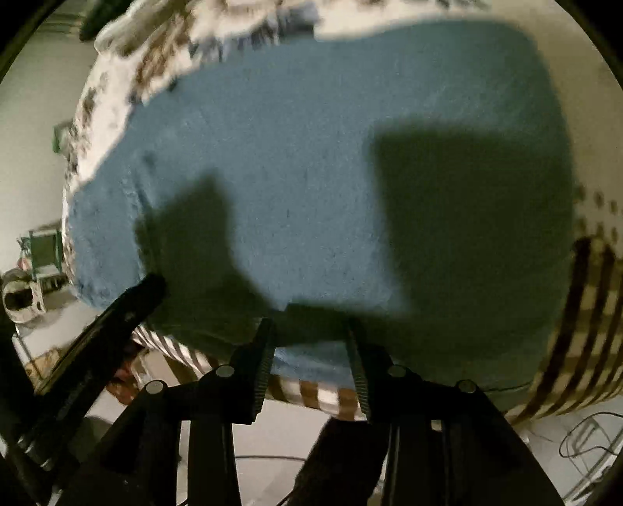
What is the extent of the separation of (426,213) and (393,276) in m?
0.031

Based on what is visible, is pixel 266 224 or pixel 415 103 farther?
pixel 266 224

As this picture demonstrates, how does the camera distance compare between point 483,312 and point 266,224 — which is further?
point 266,224

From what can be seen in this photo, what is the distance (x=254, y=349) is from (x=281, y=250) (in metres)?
0.051

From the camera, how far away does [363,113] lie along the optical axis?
89 millimetres

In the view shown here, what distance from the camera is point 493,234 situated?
7.9 centimetres

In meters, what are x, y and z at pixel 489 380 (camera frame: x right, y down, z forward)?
(0.093, 0.061, 0.088)

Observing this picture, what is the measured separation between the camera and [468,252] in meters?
0.085

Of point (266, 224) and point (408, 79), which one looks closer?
point (408, 79)

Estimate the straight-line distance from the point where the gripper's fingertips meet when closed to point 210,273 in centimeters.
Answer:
7.5

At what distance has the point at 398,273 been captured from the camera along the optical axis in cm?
9.9

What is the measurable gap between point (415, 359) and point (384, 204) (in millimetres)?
76

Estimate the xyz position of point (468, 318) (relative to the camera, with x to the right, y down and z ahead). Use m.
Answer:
(0.071, 0.025, 0.090)

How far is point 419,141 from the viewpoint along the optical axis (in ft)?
0.273

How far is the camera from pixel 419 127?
3.21 inches

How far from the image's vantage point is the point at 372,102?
0.283ft

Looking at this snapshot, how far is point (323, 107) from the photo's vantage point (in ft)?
0.312

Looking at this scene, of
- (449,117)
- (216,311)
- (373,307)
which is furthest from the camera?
(216,311)

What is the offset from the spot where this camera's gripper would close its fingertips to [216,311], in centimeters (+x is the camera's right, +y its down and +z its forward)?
(-6.5, -0.4, 2.1)

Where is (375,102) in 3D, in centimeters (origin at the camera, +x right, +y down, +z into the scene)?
(2.8, -7.0, 8.6)

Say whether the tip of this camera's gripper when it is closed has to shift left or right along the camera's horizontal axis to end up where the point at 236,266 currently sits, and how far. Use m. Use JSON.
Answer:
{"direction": "left", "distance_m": 0.045}

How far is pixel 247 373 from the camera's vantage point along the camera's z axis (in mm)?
75

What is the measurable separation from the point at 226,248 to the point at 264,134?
68mm

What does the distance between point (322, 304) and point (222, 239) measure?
7.0 centimetres

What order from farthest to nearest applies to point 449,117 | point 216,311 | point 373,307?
point 216,311 > point 373,307 > point 449,117

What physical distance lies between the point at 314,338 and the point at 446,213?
0.089m
